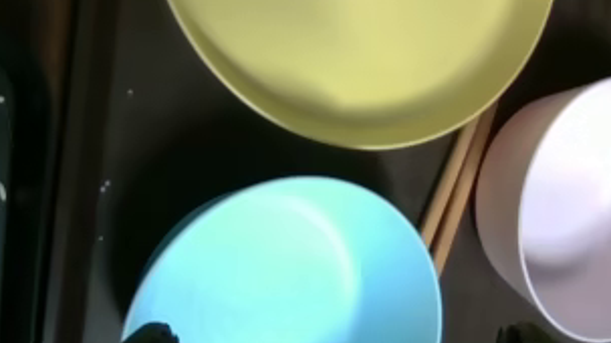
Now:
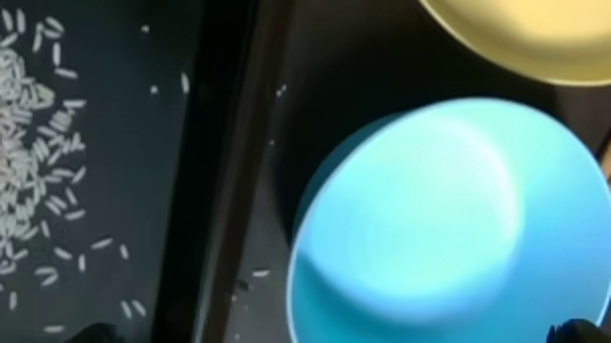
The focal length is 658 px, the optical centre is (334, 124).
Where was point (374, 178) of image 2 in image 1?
[208, 259]
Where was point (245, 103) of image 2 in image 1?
[66, 204]
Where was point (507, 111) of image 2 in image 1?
[324, 186]
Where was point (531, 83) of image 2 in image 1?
[347, 153]
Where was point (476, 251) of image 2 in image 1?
[319, 314]
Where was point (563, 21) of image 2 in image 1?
[374, 88]
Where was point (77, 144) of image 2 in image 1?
out of view
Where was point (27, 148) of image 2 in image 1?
out of view
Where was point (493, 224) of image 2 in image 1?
[331, 287]
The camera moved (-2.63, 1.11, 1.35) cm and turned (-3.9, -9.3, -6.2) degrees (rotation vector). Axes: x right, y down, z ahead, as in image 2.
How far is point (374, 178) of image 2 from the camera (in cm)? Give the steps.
In image 1: (208, 259)
Lens distortion: small
Without the rotation = (208, 259) rotated by (3.9, 9.3, 6.2) degrees = (306, 203)
Parallax in x = 306 − 374 = -68 px
Pixels from centre = 306 − 334 = -28 px
Depth = (focal length × move right − pixels from centre × move ahead) ÷ parallax = (658 × (-2.63) − (-28) × 1.35) ÷ (-68) = (-1730.54 − (-37.8)) ÷ (-68) = -1692.74 ÷ (-68) = 24.9 cm
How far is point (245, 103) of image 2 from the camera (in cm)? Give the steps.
In image 1: (66, 204)
Lens distortion: small
Without the rotation = (66, 204) rotated by (3.9, 9.3, 6.2) degrees = (180, 134)
Parallax in x = 180 − 245 = -65 px
Pixels from centre = 180 − 334 = -154 px
Depth = (focal length × move right − pixels from centre × move ahead) ÷ parallax = (658 × (-2.63) − (-154) × 1.35) ÷ (-65) = (-1730.54 − (-207.9)) ÷ (-65) = -1522.64 ÷ (-65) = 23.4 cm
